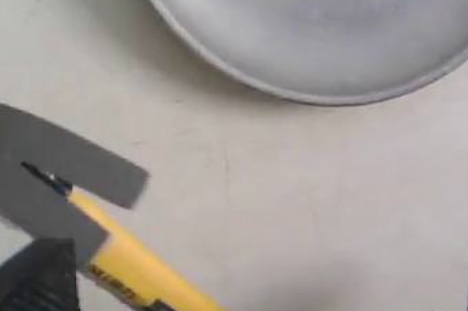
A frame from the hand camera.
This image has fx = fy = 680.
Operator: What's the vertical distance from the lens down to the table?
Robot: about 28.5 cm
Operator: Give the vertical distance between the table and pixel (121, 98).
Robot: about 0.0 cm
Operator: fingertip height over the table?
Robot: about 17.7 cm
